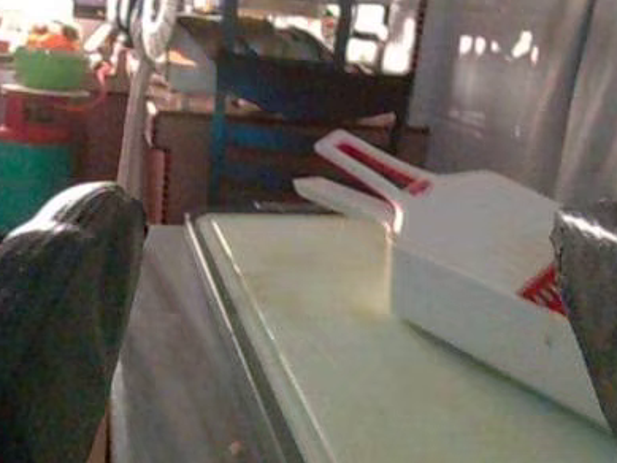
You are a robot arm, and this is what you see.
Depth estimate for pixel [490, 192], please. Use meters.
0.424 meters

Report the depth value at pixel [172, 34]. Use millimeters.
1227 millimeters

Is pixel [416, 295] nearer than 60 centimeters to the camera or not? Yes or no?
Yes

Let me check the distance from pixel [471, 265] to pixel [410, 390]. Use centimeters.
8.2 centimeters

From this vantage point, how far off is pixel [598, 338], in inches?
3.6 inches

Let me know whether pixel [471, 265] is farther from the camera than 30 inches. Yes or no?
No

